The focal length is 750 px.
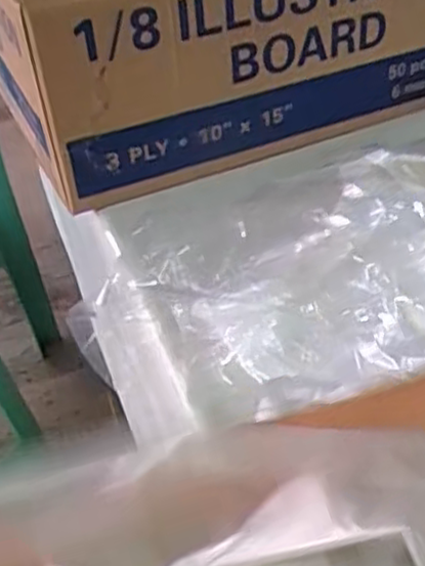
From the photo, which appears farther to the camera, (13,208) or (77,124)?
(13,208)

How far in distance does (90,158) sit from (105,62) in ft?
0.30

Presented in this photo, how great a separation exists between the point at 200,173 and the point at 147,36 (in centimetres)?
16.2

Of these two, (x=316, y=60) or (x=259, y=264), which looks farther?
(x=316, y=60)

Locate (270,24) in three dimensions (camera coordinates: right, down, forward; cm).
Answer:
(5.4, -24.2, 69.0)

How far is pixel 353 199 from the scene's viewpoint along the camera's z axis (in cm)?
63.7

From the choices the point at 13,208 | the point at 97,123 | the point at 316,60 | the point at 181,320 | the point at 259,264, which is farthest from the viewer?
the point at 13,208

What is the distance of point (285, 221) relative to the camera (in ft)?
1.91

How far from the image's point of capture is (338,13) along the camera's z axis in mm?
717

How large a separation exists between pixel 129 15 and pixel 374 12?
0.27 metres

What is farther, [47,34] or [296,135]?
[296,135]

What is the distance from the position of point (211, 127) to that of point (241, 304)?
0.832 feet

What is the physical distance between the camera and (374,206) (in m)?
0.60

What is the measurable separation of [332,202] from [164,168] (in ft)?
0.70

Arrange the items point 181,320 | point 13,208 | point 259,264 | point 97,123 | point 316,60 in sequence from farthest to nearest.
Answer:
point 13,208
point 316,60
point 97,123
point 259,264
point 181,320

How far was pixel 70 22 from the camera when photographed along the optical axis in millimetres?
612

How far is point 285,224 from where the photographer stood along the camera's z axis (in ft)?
1.92

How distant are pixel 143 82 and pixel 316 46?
0.605 ft

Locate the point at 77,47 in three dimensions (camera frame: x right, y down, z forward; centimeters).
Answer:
(-11.1, -19.5, 62.1)

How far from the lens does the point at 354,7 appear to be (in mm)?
723

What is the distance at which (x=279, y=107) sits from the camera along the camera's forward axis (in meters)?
0.76

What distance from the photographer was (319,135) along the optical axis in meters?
0.81

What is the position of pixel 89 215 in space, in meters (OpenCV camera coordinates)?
(-0.120, -0.067, 0.743)
